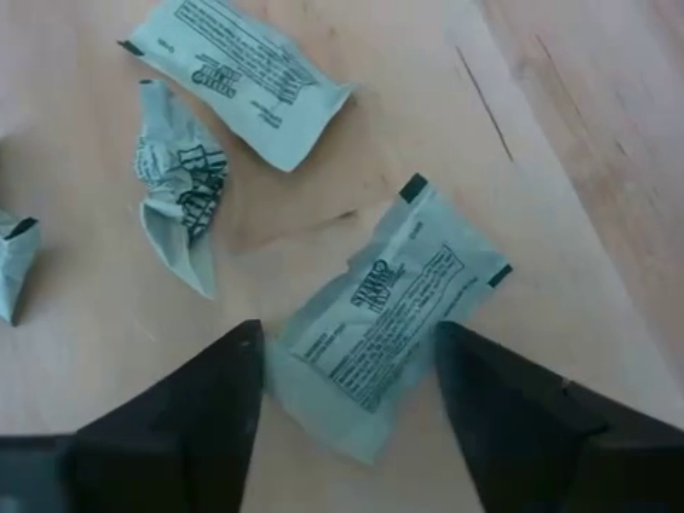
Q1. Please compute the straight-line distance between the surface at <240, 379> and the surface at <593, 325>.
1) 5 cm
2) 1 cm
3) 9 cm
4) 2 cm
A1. 3

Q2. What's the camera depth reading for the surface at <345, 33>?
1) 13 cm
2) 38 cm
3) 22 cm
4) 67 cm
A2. 1

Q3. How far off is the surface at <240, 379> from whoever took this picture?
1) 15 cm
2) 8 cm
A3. 2

